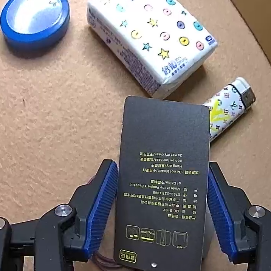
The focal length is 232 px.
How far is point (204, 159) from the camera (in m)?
0.112
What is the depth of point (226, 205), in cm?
8.4
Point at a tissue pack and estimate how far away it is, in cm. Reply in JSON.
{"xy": [150, 36], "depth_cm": 12.7}
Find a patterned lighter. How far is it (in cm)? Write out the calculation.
Position in the image: (228, 108)
Edge pixels: (214, 94), (236, 120)
Apparent size = √((236 − 214)² + (120 − 94)²) = 34 px
Actual size ≈ 2.3 cm
Depth = focal length × actual size / apparent size = 232 × 2.3 / 34 = 15.7 cm
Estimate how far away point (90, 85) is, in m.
0.135
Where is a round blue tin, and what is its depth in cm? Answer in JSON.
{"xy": [34, 22], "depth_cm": 12.3}
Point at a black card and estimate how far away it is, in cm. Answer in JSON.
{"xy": [165, 148], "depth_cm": 11.6}
